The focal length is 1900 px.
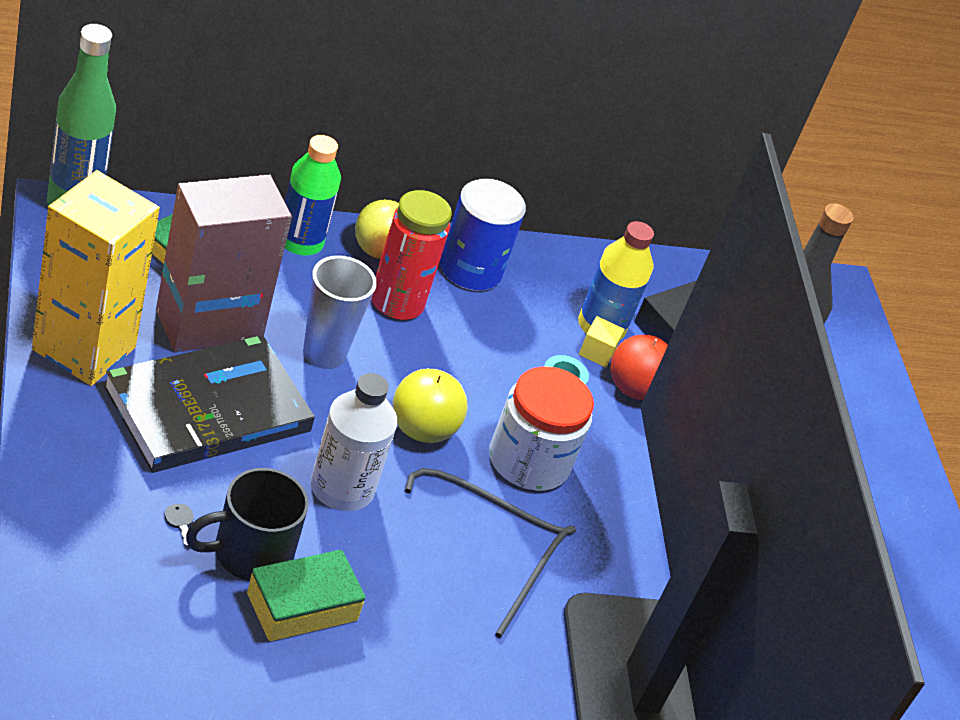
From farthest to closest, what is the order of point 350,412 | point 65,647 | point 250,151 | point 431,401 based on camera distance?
1. point 250,151
2. point 431,401
3. point 350,412
4. point 65,647

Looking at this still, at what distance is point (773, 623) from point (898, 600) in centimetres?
21.5

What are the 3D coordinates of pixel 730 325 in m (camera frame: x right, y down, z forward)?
(0.228, -0.031, 1.725)

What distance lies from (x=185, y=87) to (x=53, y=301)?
2.094ft

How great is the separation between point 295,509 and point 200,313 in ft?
0.853

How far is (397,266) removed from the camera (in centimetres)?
202.8

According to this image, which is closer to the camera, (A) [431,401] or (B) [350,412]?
(B) [350,412]

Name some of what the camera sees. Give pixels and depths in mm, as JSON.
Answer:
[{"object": "bottle", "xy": [83, 117], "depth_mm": 1970}, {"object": "key", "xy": [179, 518], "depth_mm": 1812}]

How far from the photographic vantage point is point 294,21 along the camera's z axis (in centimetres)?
237.4

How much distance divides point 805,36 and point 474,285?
25.81 inches

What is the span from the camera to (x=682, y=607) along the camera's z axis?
1.681m

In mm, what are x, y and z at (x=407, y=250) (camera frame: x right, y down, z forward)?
(-77, -116, 2008)

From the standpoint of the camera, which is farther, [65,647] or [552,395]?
[552,395]

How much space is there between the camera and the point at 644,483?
6.567 ft

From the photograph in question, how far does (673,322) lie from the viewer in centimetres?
213.1

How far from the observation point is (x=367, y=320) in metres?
2.071

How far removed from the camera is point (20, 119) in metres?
2.432

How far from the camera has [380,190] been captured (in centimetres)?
259.4
